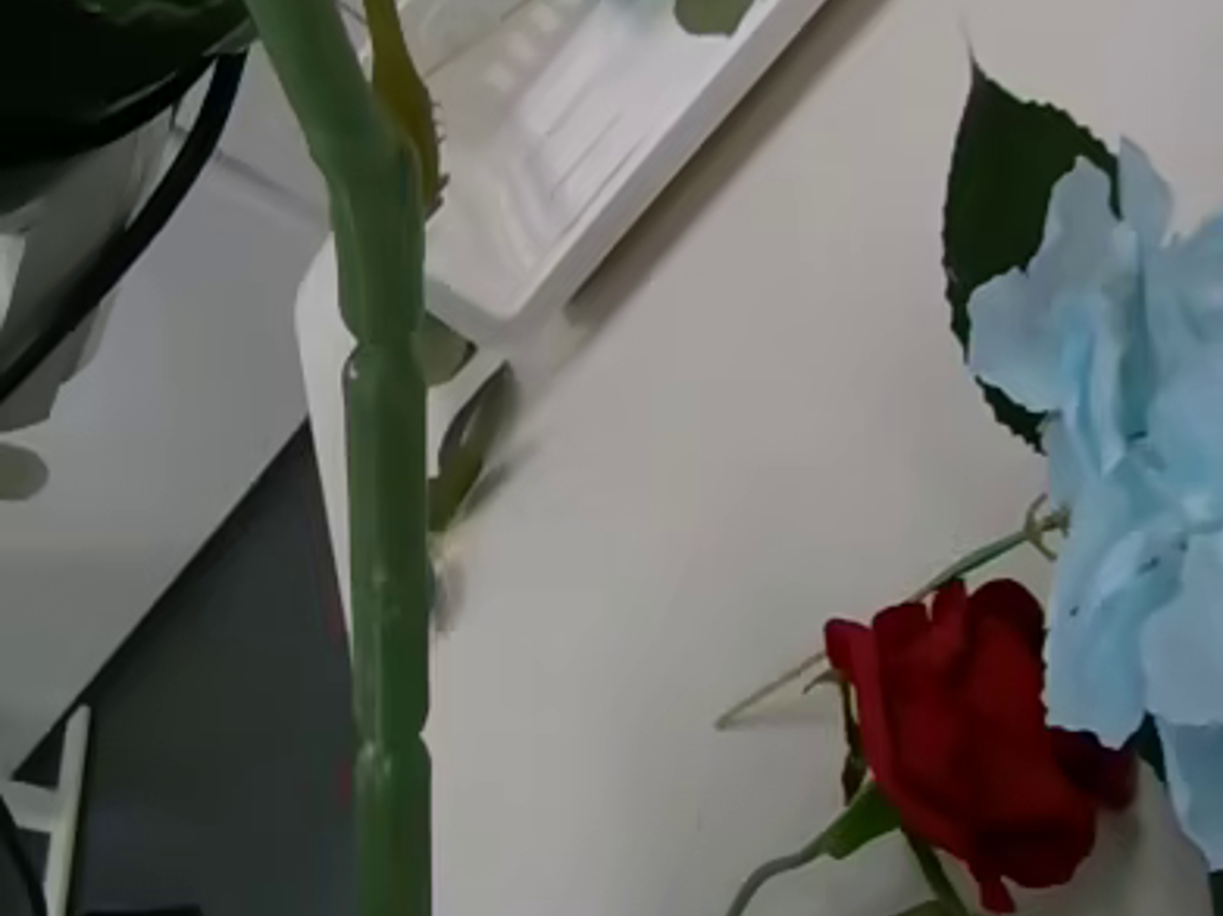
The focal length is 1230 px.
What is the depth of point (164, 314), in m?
2.431
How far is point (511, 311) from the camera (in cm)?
64.8
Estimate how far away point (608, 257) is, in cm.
69.0
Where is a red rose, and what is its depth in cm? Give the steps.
Pixel: (952, 711)
Endpoints: (903, 604), (1068, 873)
Span in the image = √((1068 − 903)² + (873 − 604)²) = 316 px
Physical span ≈ 8.6 cm
Distance from the camera = focal length × physical span ÷ span in the image = 1230 × 8.6 ÷ 316 = 33.5 cm
